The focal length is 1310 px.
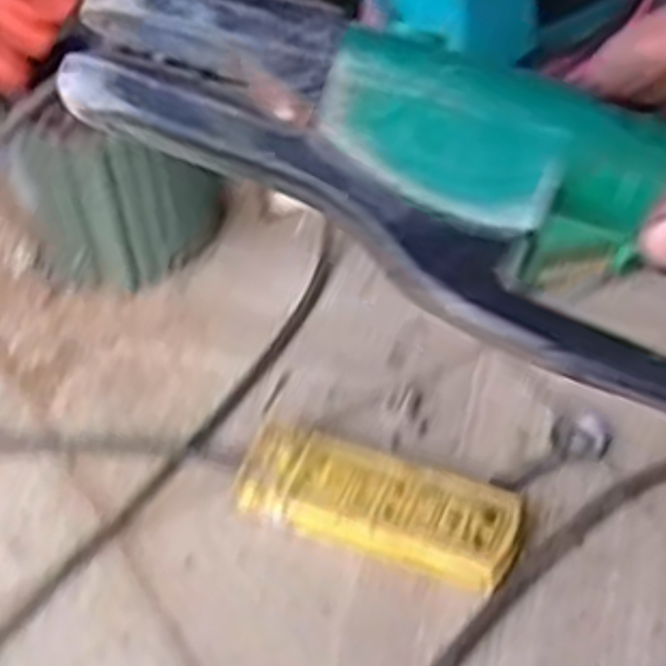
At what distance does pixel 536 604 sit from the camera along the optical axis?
0.803m

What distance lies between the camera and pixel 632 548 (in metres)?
0.829

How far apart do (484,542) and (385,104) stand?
1.675ft

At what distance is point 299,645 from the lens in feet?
2.604

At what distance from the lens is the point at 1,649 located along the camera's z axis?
80.9 cm

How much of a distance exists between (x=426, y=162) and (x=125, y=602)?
0.550m

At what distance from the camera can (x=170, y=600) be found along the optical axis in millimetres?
817

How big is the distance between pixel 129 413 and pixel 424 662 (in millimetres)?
284

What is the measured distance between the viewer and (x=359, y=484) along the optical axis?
830 millimetres

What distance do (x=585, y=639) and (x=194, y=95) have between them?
0.548 metres

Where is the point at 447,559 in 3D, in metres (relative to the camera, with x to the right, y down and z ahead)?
(0.071, 0.140, 0.806)

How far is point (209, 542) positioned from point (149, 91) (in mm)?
539

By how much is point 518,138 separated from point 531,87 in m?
0.016

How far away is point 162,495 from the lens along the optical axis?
0.859 m

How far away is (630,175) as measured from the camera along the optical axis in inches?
13.56

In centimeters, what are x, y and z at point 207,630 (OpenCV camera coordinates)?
(-7.7, 18.3, 80.2)

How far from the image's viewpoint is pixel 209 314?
0.949 meters

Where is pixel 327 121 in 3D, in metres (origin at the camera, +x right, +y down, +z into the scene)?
(-0.001, -0.054, 0.339)
